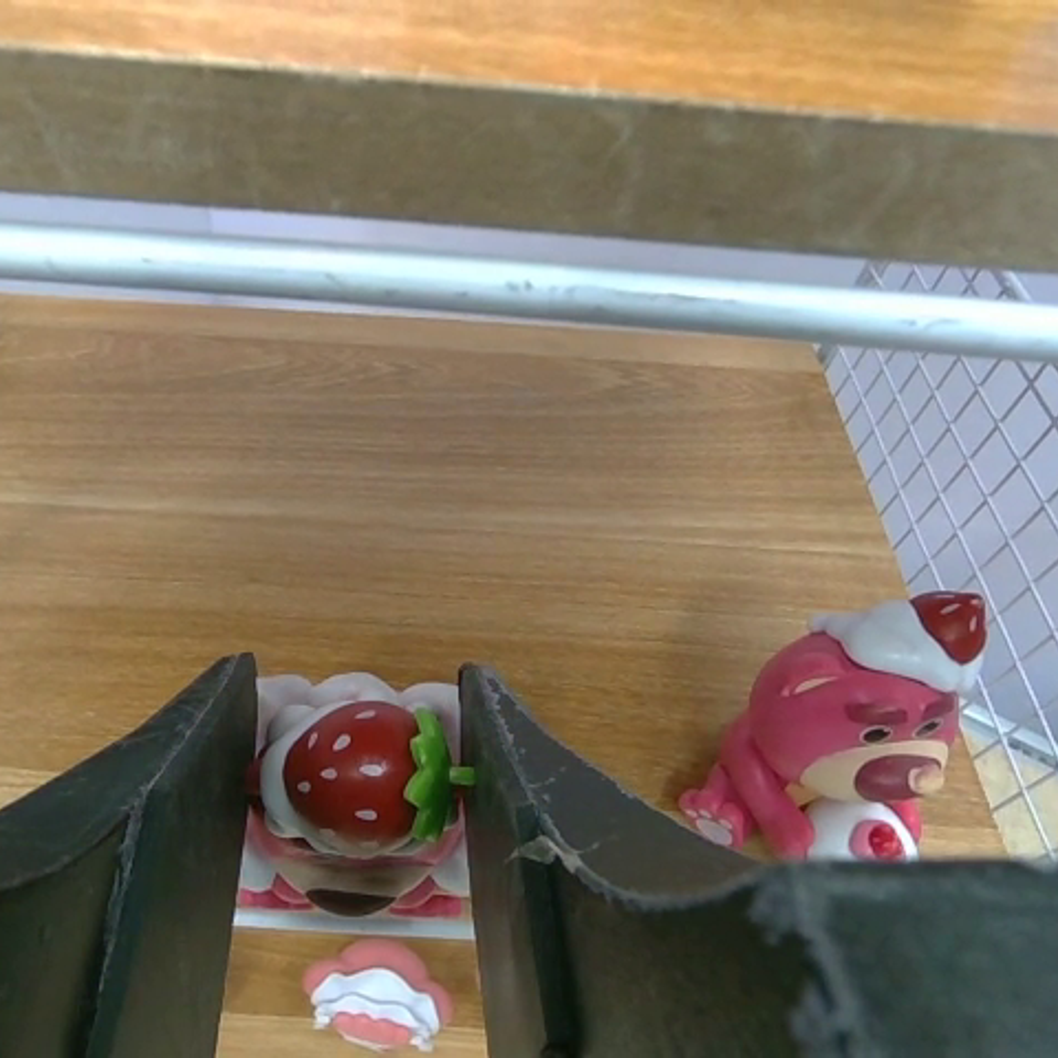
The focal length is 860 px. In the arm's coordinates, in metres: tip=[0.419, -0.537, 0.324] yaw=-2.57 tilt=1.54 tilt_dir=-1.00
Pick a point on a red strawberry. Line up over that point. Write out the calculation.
Red strawberry: pixel (951, 616)
Going straight down, the gripper lands at: (360, 990)
Offset right in the image ≈ 0.101 m
Offset up in the image ≈ 0.006 m
Image right, in the arm's axes = (cos(yaw), sin(yaw)) = (cos(-2.57), sin(-2.57)) = (-0.841, -0.541)
Image up, in the arm's axes = (-sin(yaw), cos(yaw)) = (0.541, -0.841)
Move = offset right · image right + offset up · image up = 0.101 · (-0.841, -0.541) + 0.006 · (0.541, -0.841) = (-0.082, -0.060) m
Goal = tip + move = (0.419, -0.537) + (-0.082, -0.060) = (0.337, -0.597) m
Length of the move = √((-0.082)² + (-0.060)²) = 0.102 m
Already lined up (within 0.02 m)? 0.102 ≥ 0.02, so no
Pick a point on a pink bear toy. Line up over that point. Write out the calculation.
Pink bear toy: pixel (854, 710)
Going straight down, the gripper lands at: (360, 990)
Offset right in the image ≈ 0.086 m
Offset up in the image ≈ -0.005 m (measured in the arm's xy plane; from this camera angle, the point appears above the landing spot)
Image right, in the arm's axes = (cos(yaw), sin(yaw)) = (cos(-2.57), sin(-2.57)) = (-0.841, -0.541)
Image up, in the arm's axes = (-sin(yaw), cos(yaw)) = (0.541, -0.841)
Move = offset right · image right + offset up · image up = 0.086 · (-0.841, -0.541) + (-0.005) · (0.541, -0.841) = (-0.075, -0.042) m
Goal = tip + move = (0.419, -0.537) + (-0.075, -0.042) = (0.344, -0.579) m
Length of the move = √((-0.075)² + (-0.042)²) = 0.086 m
Already lined up (within 0.02 m)? 0.086 ≥ 0.02, so no
